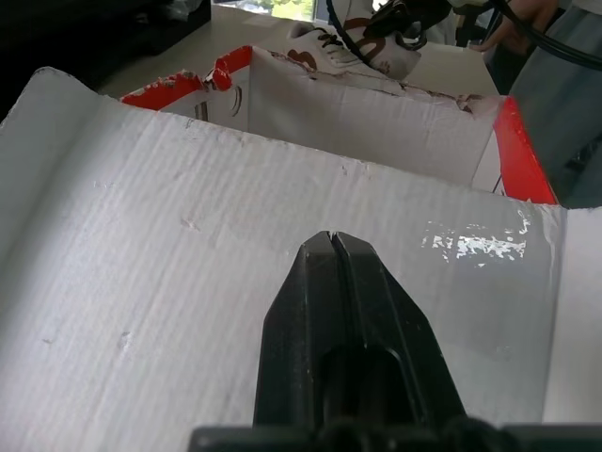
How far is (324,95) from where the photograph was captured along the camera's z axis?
0.941 feet

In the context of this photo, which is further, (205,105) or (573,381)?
(205,105)

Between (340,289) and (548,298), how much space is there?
0.277ft

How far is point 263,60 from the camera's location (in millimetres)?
268

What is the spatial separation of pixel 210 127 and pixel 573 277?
13.6 cm

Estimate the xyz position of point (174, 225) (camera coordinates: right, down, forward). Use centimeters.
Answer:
(-4.5, -0.1, 13.2)

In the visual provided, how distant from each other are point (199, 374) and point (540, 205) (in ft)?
0.414

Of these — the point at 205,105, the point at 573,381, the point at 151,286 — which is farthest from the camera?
the point at 205,105

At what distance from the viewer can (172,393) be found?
113mm

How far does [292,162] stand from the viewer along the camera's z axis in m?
0.140

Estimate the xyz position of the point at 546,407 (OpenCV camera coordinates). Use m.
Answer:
(0.070, 0.051, 0.105)

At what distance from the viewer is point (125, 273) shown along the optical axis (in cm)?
12.7

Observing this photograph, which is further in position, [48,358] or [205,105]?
[205,105]

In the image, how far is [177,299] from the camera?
123mm

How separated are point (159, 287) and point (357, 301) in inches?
3.24

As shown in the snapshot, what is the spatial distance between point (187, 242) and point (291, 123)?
7.50 inches

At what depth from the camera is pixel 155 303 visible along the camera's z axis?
12.3cm

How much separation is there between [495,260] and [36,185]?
0.164 meters

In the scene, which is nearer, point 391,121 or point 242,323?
point 242,323

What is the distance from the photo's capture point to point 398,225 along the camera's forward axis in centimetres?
12.9

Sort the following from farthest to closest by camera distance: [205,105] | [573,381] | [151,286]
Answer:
[205,105] → [151,286] → [573,381]

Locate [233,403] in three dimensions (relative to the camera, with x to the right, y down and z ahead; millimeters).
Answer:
(-20, 52, 111)

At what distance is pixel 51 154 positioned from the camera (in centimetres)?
13.9
